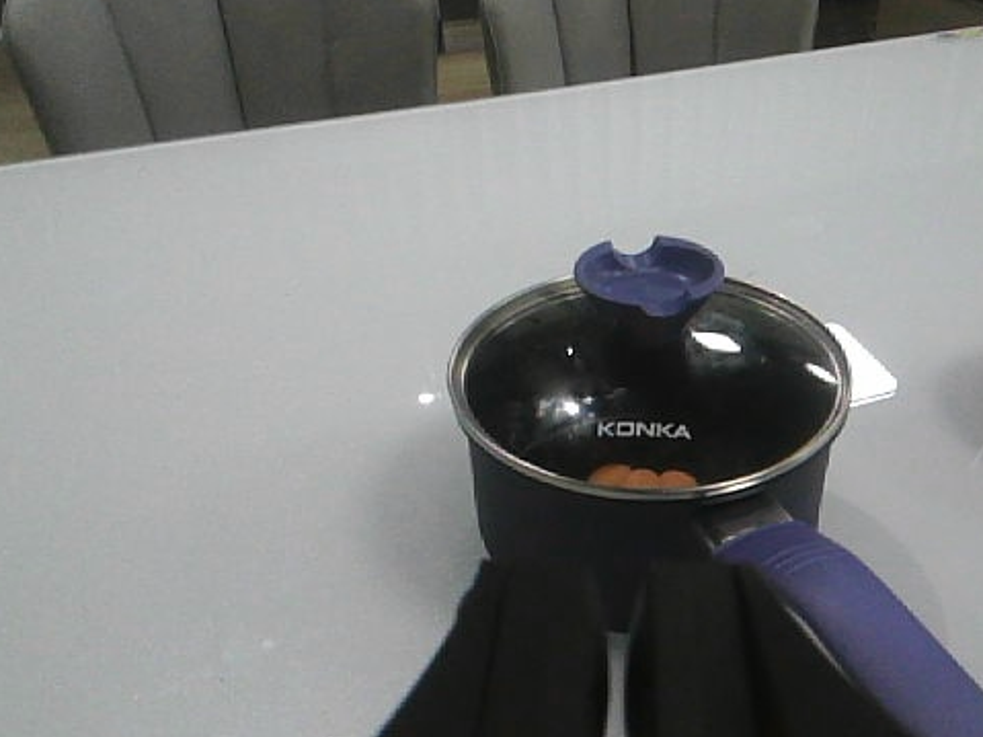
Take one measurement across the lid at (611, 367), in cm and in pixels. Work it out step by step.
Physical size ≈ 16.9 cm
Edges: (450, 367), (846, 367)
Size in pixels = 846 - 450 = 396 px
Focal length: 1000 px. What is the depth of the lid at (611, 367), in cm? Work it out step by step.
Distance = focal length * physical size / size in pixels = 1000 * 16.9 / 396 = 42.7 cm
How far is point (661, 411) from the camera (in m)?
0.407
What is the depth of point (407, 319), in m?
0.623
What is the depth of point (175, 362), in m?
0.587
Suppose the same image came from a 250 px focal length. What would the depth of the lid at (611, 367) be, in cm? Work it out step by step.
Distance = focal length * physical size / size in pixels = 250 * 16.9 / 396 = 10.7 cm
